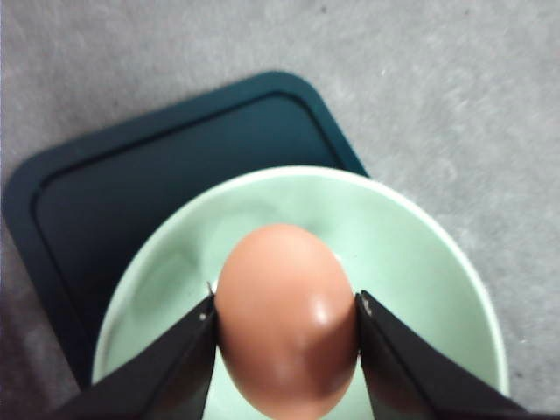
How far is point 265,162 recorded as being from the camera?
210mm

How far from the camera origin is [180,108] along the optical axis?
205 millimetres

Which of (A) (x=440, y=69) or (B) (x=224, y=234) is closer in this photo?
(B) (x=224, y=234)

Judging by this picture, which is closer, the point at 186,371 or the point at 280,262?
the point at 186,371

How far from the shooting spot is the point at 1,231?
0.175 m

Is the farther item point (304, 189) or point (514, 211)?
point (514, 211)

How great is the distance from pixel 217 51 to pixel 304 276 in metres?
0.167

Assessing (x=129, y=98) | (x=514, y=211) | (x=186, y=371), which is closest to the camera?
(x=186, y=371)

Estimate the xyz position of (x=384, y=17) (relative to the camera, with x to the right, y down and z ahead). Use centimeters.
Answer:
(6.1, -12.6, 26.4)

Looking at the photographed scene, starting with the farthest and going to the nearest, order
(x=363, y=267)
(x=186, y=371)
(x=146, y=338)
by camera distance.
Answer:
(x=363, y=267) > (x=146, y=338) > (x=186, y=371)

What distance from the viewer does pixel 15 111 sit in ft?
0.632

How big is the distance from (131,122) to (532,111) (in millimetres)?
251

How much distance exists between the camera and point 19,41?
204mm

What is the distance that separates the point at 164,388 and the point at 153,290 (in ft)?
0.207

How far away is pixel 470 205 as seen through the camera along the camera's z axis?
0.771ft

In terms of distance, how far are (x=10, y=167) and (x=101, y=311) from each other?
80mm

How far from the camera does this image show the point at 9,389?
0.159m

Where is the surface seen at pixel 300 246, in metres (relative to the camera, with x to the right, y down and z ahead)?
(0.003, 0.011, 0.116)

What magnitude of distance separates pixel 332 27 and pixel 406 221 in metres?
0.154

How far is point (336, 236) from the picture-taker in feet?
0.582

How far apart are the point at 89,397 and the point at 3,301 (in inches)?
4.99

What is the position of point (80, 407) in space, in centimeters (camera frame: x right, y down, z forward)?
(-3.7, 3.5, 7.1)

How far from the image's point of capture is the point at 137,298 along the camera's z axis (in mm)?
131
